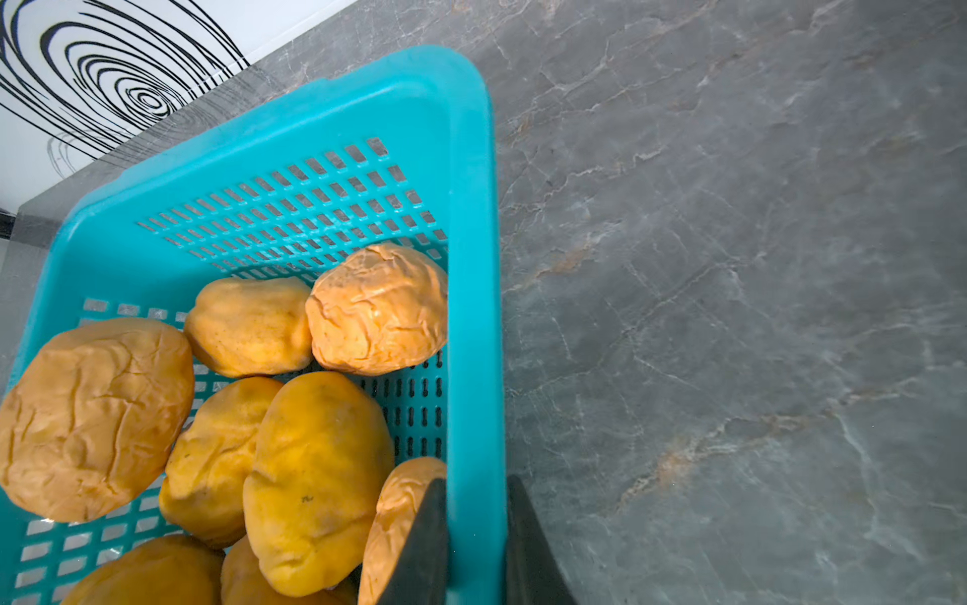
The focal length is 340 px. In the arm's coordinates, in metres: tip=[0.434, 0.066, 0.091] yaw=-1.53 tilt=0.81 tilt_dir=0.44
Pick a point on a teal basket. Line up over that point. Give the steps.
Teal basket: at (474, 263)
Where the gripper would land: (538, 454)
Error right in the image ~ 0.008 m, ignoring height (the point only appears left of the landing spot because of the viewpoint)
Error up in the image ~ 0.055 m
Image right, in the arm's axes = (cos(yaw), sin(yaw)) = (cos(-1.53), sin(-1.53)) = (0.041, -0.999)
Image up, in the arm's axes = (-sin(yaw), cos(yaw)) = (0.999, 0.041)
Move = error right * image right + error up * image up = 0.008 * (0.041, -0.999) + 0.055 * (0.999, 0.041) = (0.055, -0.006) m
Target = tip + move = (0.434, 0.066) + (0.055, -0.006) = (0.489, 0.060) m
Length of the move = sqrt(0.055**2 + (-0.006)**2) = 0.055 m
Lined up before the move (within 0.02 m)? 0.055 >= 0.02, so no
